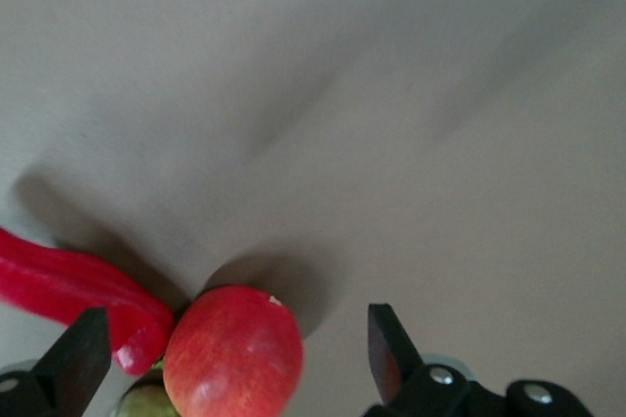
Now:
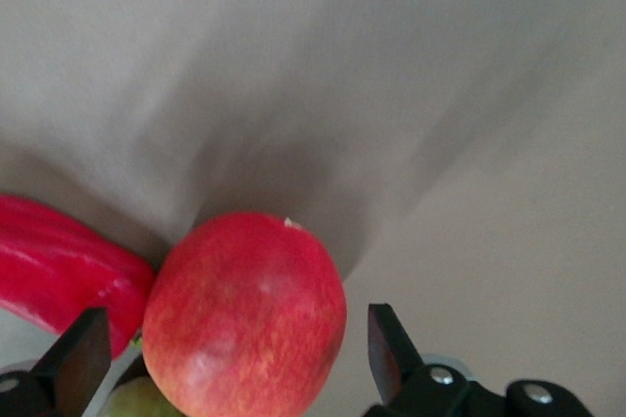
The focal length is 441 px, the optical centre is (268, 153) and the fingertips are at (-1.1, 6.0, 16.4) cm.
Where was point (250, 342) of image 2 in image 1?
[237, 384]
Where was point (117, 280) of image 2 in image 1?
[151, 323]
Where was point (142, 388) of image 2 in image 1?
[151, 393]
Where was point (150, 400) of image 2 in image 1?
[157, 405]
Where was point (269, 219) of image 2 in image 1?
[260, 295]
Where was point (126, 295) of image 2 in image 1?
[155, 333]
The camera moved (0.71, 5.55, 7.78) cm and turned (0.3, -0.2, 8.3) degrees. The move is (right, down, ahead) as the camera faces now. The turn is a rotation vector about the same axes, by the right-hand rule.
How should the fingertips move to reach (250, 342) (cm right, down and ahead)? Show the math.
In image 1: (237, 384)
Lens distortion: small
Corrected for the turn = (237, 384) rotated by (-0.3, 0.2, -8.3) degrees = (272, 389)
Parallax in y = 389 − 342 = 47 px
Pixels from centre = 389 − 153 = 236 px
Depth = (focal length × move down − pixels from centre × move ahead) / parallax = (441 × 5.55 − 236 × 7.78) / 47 = (2447.55 − 1836.08) / 47 = 611.47 / 47 = 13.0 cm
Right of the camera = (x − centre x) × depth / focal length = (250 − 268) × 13.0 / 441 = -0.5 cm
Down from the camera = (y − centre y) × depth / focal length = (342 − 153) × 13.0 / 441 = 5.6 cm
From the fingertips = (right, down, depth) − fingertips = (-0.5, 5.6, 13.0) − (-1.1, 6.0, 16.4) = (0.6, -0.4, -3.4) cm
Would the fingertips close on that exact spot? maybe
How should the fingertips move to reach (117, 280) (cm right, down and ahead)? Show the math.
In image 1: (151, 323)
Lens distortion: small
Corrected for the turn = (151, 323) rotated by (-0.3, 0.2, -8.3) degrees = (178, 341)
Parallax in x = 178 − 117 = 61 px
Pixels from centre = 178 − 268 = -90 px
Depth = (focal length × move right − pixels from centre × move ahead) / parallax = (441 × 0.71 − (-90) × 7.78) / 61 = (313.11 − (-700.2)) / 61 = 1013.31 / 61 = 16.6 cm
Right of the camera = (x − centre x) × depth / focal length = (117 − 268) × 16.6 / 441 = -5.7 cm
Down from the camera = (y − centre y) × depth / focal length = (280 − 153) × 16.6 / 441 = 4.8 cm
From the fingertips = (right, down, depth) − fingertips = (-5.7, 4.8, 16.6) − (-1.1, 6.0, 16.4) = (-4.6, -1.2, 0.2) cm
Would the fingertips close on that exact spot? maybe
